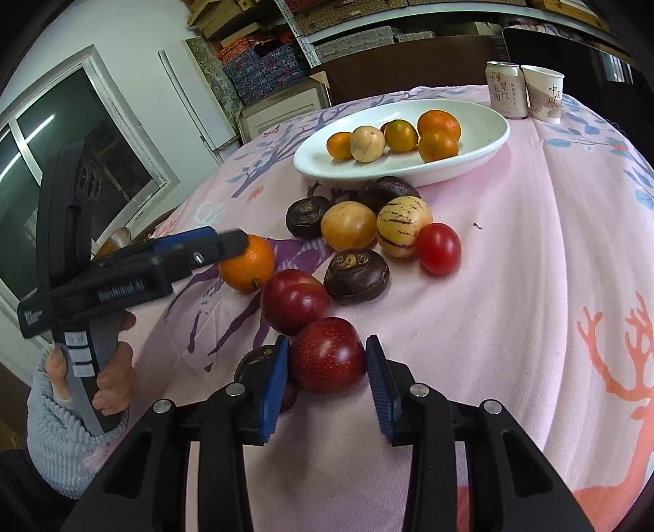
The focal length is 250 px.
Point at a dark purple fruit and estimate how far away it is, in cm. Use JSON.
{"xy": [357, 276], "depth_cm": 14.4}
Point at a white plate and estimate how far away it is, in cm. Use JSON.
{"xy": [484, 128], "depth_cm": 21.7}
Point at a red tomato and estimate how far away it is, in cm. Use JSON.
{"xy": [437, 242], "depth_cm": 13.3}
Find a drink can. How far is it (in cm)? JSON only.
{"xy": [507, 100], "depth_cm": 22.5}
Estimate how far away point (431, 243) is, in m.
0.134
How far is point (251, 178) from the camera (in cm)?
39.4
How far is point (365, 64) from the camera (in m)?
0.831
